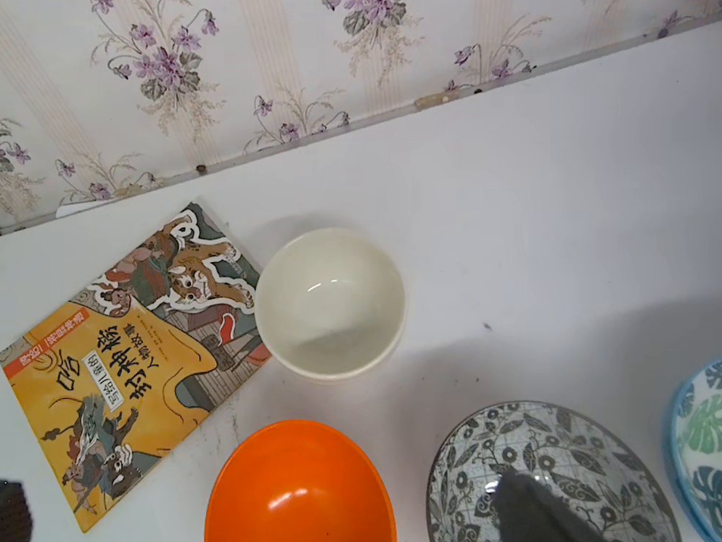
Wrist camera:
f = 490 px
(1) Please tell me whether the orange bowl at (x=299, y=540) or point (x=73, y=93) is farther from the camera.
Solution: Point (x=73, y=93).
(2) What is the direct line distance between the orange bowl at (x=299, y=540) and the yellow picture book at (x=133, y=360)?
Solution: About 19.8 cm.
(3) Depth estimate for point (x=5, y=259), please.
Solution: About 48.4 cm.
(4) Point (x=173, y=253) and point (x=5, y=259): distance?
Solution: About 21.6 cm.
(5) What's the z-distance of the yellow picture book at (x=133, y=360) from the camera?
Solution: About 41.2 cm.
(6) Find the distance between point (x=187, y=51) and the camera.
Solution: About 43.4 cm.
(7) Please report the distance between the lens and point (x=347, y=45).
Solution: About 48.0 cm.
